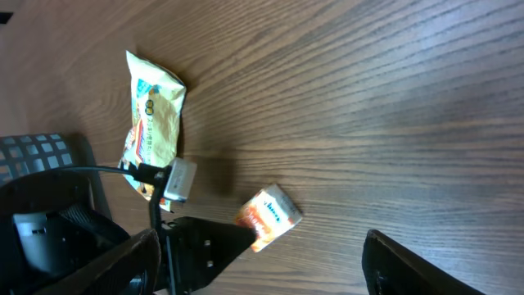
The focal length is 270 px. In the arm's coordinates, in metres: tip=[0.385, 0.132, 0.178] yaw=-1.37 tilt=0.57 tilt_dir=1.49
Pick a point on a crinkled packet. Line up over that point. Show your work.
Crinkled packet: at (157, 86)
Spot straight below the gripper: (365, 138)
Gap right in the picture ≈ -0.246 m
Gap up in the picture ≈ 0.041 m
Picture right, in the arm's axes = (cos(yaw), sin(yaw)) = (cos(-1.37), sin(-1.37)) = (0.199, -0.980)
Picture up, in the arm's axes = (-sin(yaw), cos(yaw)) = (0.980, 0.199)
Move = gap right × picture right + gap up × picture up = -0.246 × (0.199, -0.980) + 0.041 × (0.980, 0.199) = (-0.009, 0.249) m
New position = tip + move = (0.385, 0.132) + (-0.009, 0.249) = (0.376, 0.381) m
Length of the move = √((-0.009)² + 0.249²) = 0.249 m
Lined up before the move (within 0.02 m)? 0.249 ≥ 0.02, so no
